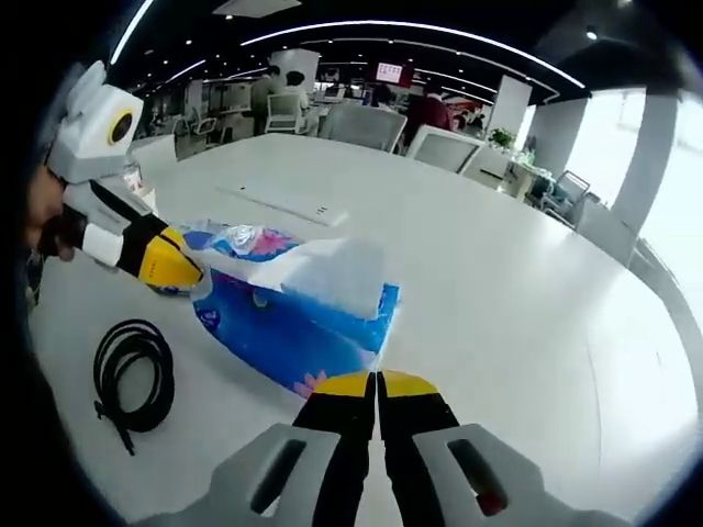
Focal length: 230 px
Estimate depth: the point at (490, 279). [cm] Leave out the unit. 33.0
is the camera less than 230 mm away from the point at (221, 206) Nope
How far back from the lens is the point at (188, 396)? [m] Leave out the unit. 0.131
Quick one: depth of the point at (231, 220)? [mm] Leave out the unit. 330
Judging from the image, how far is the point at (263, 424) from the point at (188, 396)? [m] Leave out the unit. 0.074
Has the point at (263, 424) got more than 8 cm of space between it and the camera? Yep
